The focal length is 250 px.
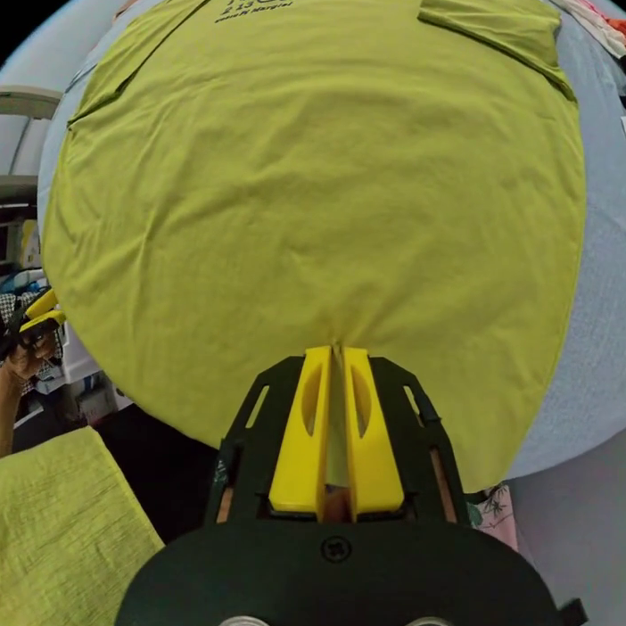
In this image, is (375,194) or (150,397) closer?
(375,194)

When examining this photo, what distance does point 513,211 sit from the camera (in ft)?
0.557

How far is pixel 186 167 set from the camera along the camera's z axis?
23.3 cm

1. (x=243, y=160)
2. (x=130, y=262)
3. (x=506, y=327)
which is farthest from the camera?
(x=130, y=262)

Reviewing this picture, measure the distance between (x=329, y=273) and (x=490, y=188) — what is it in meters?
0.165

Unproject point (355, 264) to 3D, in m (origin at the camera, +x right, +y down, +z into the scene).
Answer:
(0.035, -0.042, 0.209)

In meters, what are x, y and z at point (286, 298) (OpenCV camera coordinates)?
(-0.024, -0.014, 0.226)

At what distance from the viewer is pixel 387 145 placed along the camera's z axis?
190 mm

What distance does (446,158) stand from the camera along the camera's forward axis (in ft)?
0.588

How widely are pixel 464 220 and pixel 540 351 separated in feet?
0.477

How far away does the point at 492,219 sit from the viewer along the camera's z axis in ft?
0.578

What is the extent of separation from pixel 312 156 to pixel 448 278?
0.525 ft

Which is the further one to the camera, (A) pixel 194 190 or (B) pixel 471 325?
(A) pixel 194 190

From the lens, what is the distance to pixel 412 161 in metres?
0.187

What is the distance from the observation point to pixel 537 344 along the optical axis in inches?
6.85

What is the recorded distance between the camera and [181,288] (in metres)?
0.251

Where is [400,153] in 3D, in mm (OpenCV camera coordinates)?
(70, -141, 188)

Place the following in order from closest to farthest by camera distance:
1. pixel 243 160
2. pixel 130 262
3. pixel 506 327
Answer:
pixel 506 327, pixel 243 160, pixel 130 262

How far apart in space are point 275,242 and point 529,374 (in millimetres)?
272

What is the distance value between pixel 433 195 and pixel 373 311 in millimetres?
114

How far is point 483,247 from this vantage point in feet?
0.595

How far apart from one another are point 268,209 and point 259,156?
0.056m
